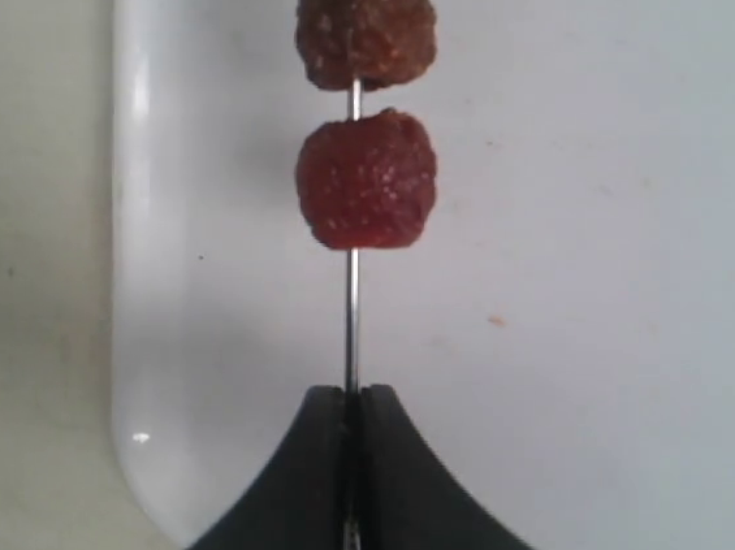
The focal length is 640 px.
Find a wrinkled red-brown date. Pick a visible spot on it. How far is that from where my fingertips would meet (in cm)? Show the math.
Where the fingertips would meet: pixel (353, 435), depth ≈ 12.0 cm
Wrinkled red-brown date: pixel (366, 20), depth ≈ 9.5 cm
Ahead = object depth − fingertip depth = 9.5 − 12.0 = -2.5 cm
Right of the fingertips ≈ 0.2 cm
Down from the fingertips ≈ -6.8 cm
Distance = √(ahead² + right² + down²) = √((-2.5)² + 0.2² + (-6.8)²) = 7.2 cm
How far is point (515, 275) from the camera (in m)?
0.133
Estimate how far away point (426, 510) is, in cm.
7.6
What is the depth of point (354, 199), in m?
0.099
